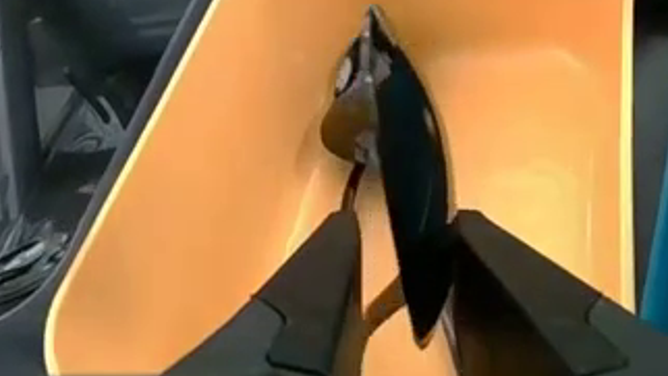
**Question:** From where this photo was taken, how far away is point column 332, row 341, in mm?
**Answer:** 67 mm from the camera.

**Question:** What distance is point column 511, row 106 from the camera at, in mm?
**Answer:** About 264 mm from the camera.

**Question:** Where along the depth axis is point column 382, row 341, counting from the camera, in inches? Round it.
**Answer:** 9 in from the camera.

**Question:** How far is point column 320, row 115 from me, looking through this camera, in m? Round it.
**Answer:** It's 0.29 m away.

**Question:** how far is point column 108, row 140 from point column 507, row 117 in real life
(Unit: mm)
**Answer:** Straight line: 205 mm.

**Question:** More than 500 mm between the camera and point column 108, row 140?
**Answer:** nope

